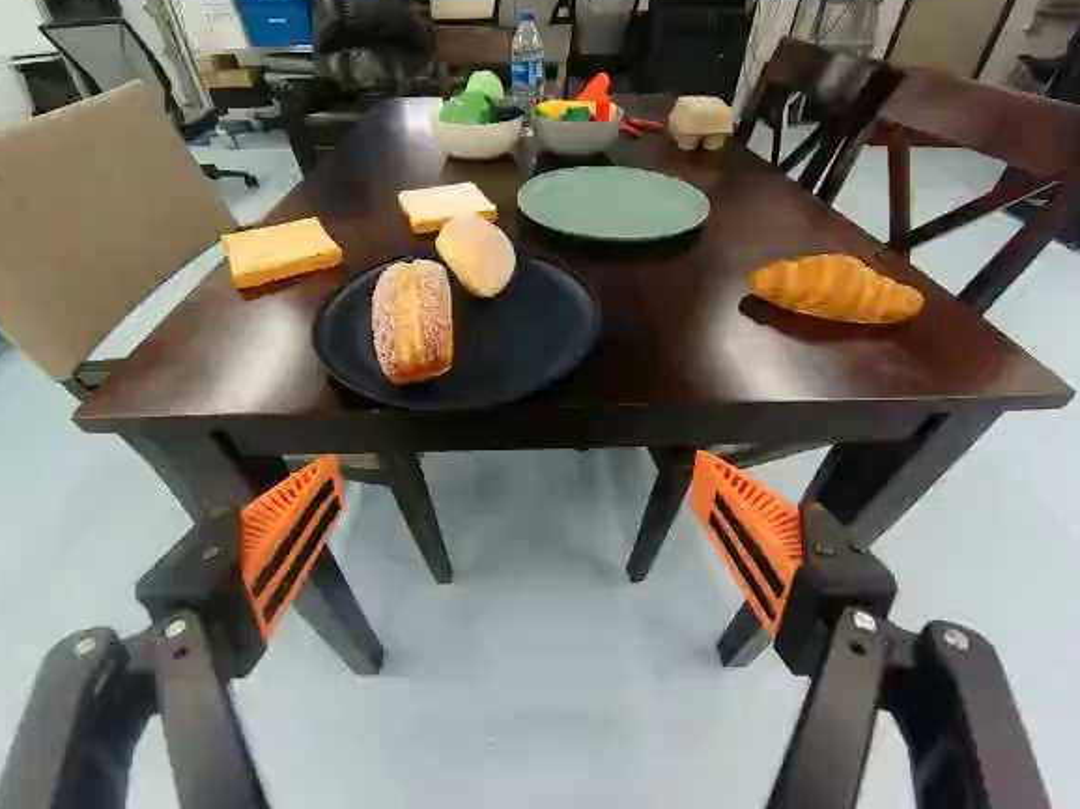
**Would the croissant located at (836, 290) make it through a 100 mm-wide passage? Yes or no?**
Yes

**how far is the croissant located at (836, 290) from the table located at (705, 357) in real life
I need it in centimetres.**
13.7 cm

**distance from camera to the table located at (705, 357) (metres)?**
0.349 m

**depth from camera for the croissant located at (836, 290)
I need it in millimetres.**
373 mm

